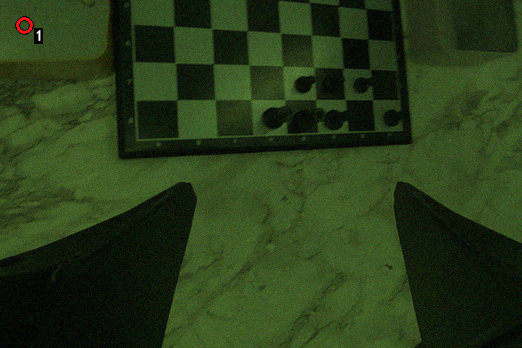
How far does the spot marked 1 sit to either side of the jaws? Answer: left 0.214 m
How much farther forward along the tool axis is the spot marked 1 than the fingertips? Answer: ~0.177 m
